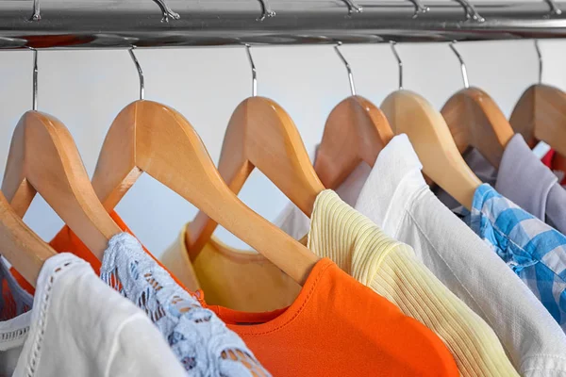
From the lens, the shirt collar at pixel (x=391, y=184) is about 940 mm away.
The distance from the camera to the wooden hanger at pixel (x=189, y=176) is 882 mm.
Between the hanger hook at pixel (x=34, y=80) and the surface at (x=91, y=294), the more distant from the lens is the hanger hook at pixel (x=34, y=80).
